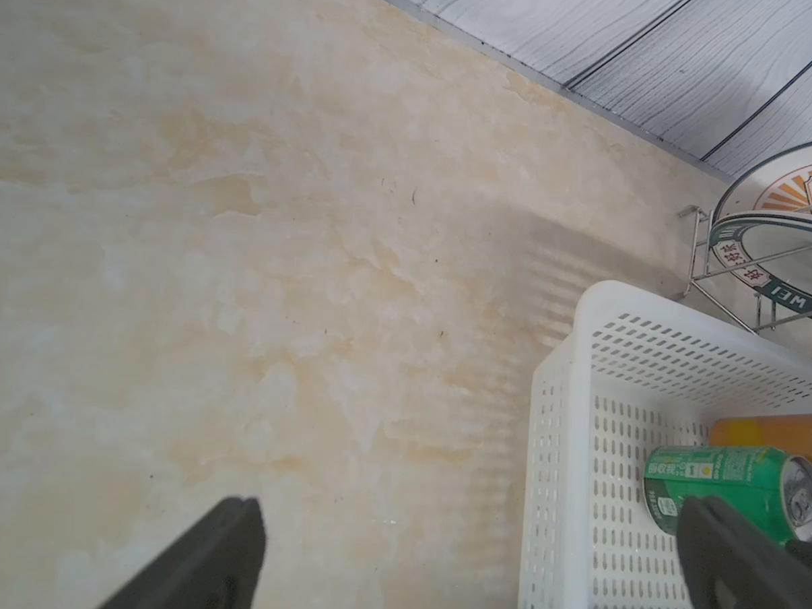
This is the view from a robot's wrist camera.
How far are you from the white basket at (650, 370)? Measure from the fingertips.
A. 32.8 cm B. 17.8 cm
Answer:
A
Relative to where the hand is now, is the gold-topped green can at (771, 486) left or right?
A. right B. left
Answer:
A
Depth of the gold-topped green can at (771, 486) from the viewer?
A. 85.3 cm B. 50.2 cm C. 29.5 cm D. 145.1 cm
Answer:
C
